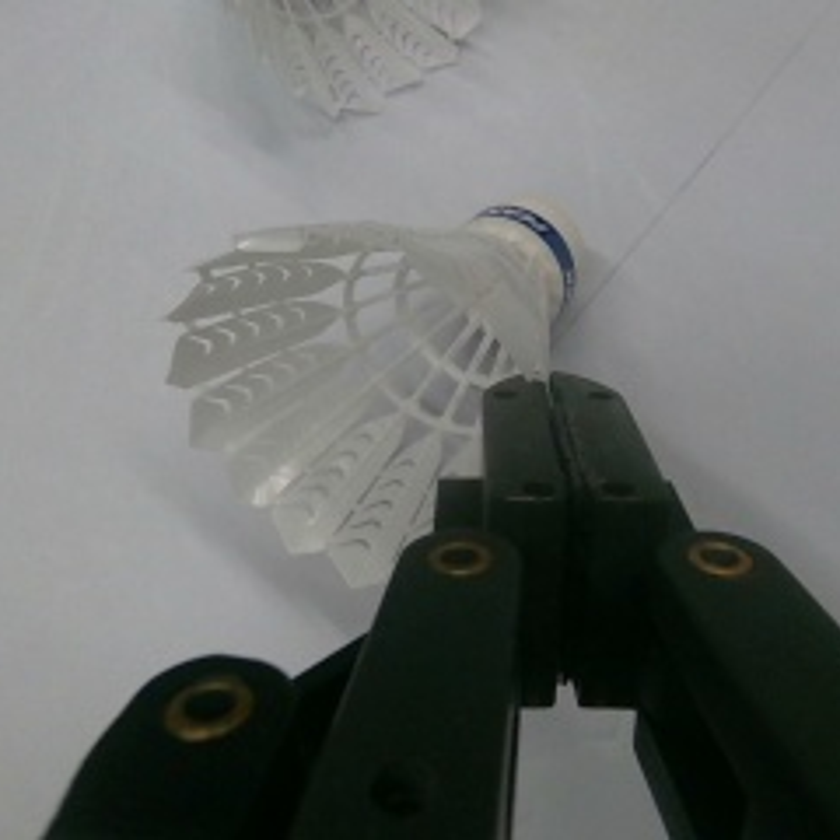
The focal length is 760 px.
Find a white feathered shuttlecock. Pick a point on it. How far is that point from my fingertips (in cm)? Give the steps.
Where the fingertips would meet: pixel (545, 464), depth ≈ 11.2 cm
White feathered shuttlecock: pixel (348, 50), depth ≈ 20.4 cm
Ahead = object depth - fingertip depth = 20.4 - 11.2 = 9.2 cm
Right of the fingertips ≈ -4.6 cm
Down from the fingertips ≈ -10.6 cm
Distance = √(ahead² + right² + down²) = √(9.2² + (-4.6)² + (-10.6)²) = 14.8 cm
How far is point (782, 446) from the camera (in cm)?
14.7
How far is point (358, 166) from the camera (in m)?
0.188
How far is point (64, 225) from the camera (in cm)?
19.0
